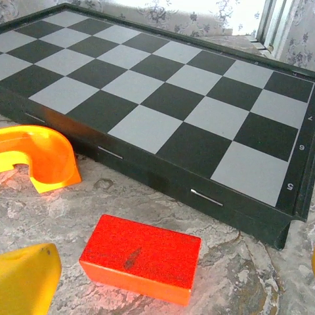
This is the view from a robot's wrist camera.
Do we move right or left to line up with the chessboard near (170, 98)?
left

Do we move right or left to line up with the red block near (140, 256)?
left

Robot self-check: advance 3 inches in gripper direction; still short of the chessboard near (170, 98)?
yep

